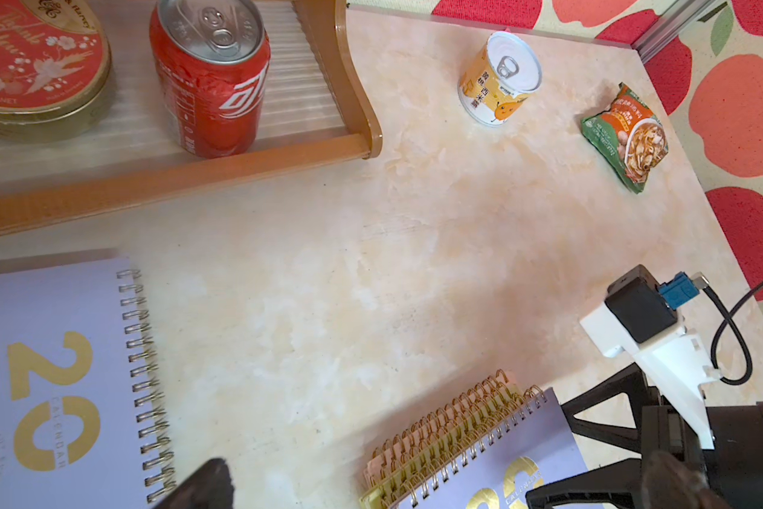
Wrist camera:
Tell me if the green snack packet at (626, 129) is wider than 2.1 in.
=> yes
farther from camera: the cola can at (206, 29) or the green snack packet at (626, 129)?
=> the green snack packet
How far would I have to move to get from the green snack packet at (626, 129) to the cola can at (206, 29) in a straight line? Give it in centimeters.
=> approximately 51.0 cm
